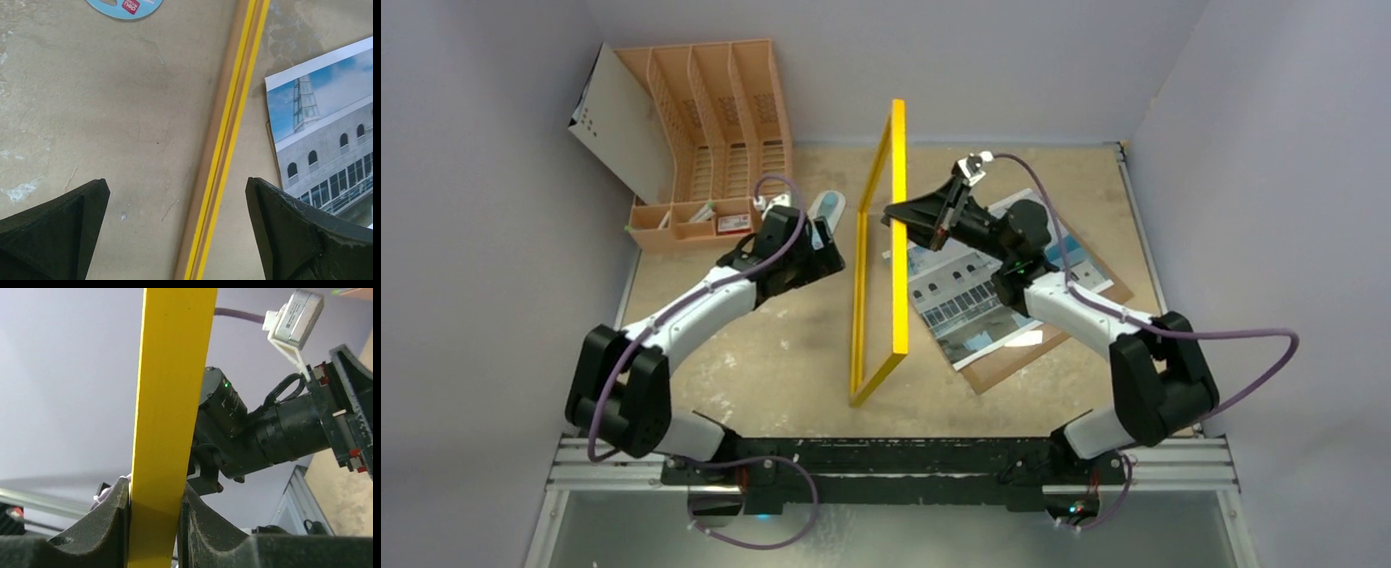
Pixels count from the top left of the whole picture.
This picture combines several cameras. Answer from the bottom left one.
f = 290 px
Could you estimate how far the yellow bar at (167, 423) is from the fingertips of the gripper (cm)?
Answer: Something like 5.5 cm.
